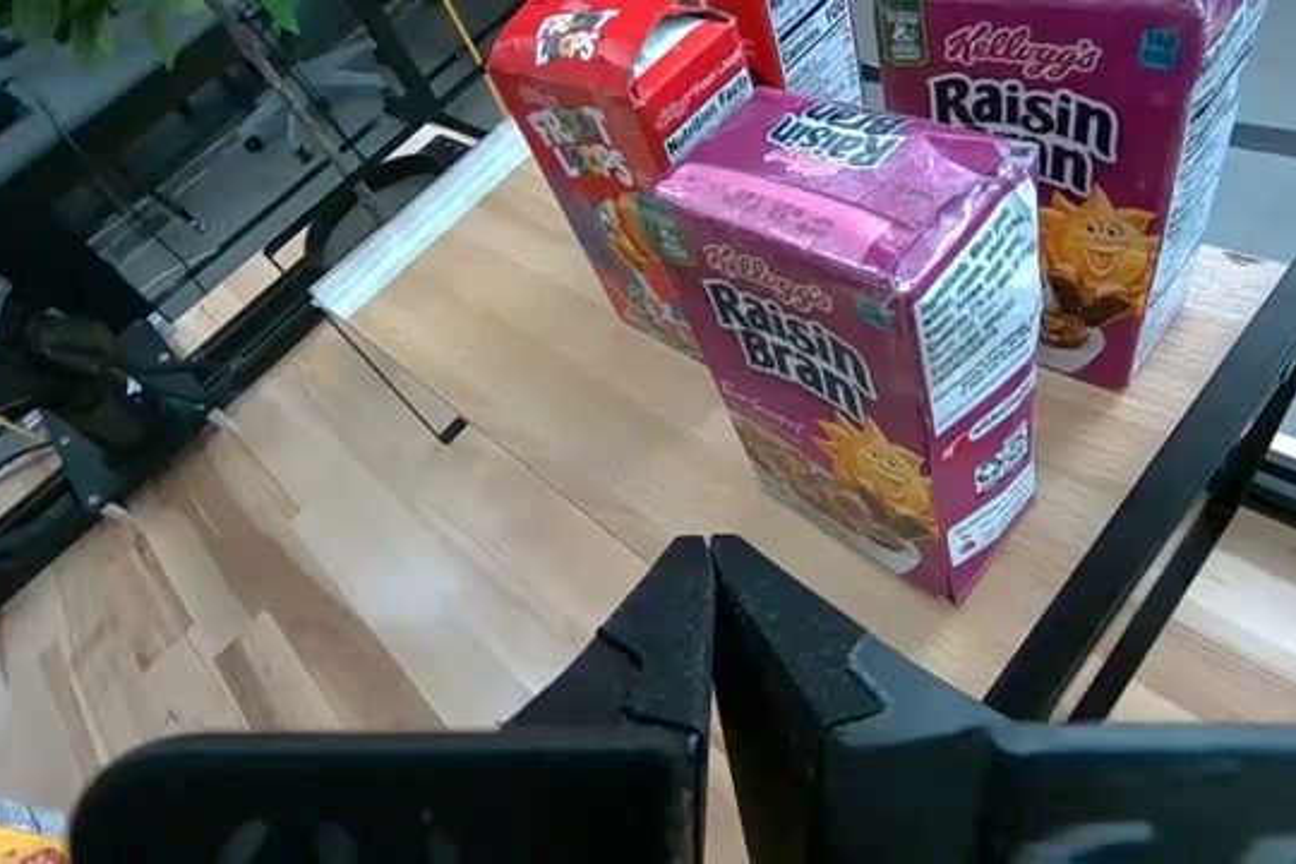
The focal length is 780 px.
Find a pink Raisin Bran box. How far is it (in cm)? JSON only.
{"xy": [843, 219], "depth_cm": 14.0}
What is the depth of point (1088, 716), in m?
0.320
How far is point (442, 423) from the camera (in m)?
0.556
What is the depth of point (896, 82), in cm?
20.5
